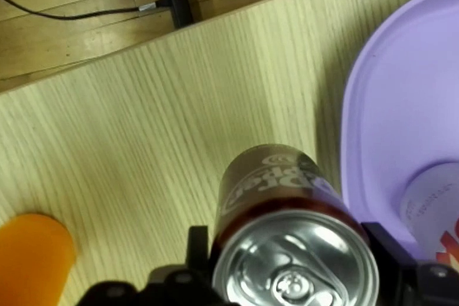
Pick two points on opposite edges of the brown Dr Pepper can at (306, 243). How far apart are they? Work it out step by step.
Physical size: about 4.9 cm
Edges: (213, 241), (368, 245)
Size in the image = sqrt((368 - 213)^2 + (245 - 241)^2) = 155 px
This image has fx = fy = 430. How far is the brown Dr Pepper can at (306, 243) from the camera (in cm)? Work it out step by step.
Distance = focal length * physical size / size in the image = 430 * 4.9 / 155 = 13.6 cm
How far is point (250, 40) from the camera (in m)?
0.259
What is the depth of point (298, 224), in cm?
13.7
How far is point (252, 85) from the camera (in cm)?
27.0
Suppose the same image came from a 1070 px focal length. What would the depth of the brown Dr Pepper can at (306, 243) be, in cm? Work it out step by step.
Distance = focal length * physical size / size in the image = 1070 * 4.9 / 155 = 33.8 cm
